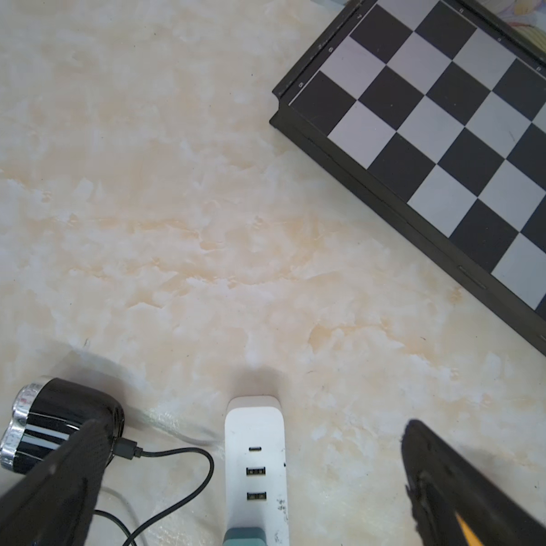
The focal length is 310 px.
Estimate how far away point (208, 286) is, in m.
0.24
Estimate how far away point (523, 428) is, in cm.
22.8
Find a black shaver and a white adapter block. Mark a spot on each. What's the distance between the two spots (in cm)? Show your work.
Black shaver: pixel (54, 404), depth: about 19.9 cm
White adapter block: pixel (257, 507), depth: about 19.6 cm
Offset across the image: about 14.5 cm
Depth offset = 19.9 - 19.6 = 0.3 cm
Distance = sqrt(offset across the image^2 + depth offset^2) = sqrt(14.5^2 + 0.3^2) = 14.5 cm
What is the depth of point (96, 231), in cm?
24.5
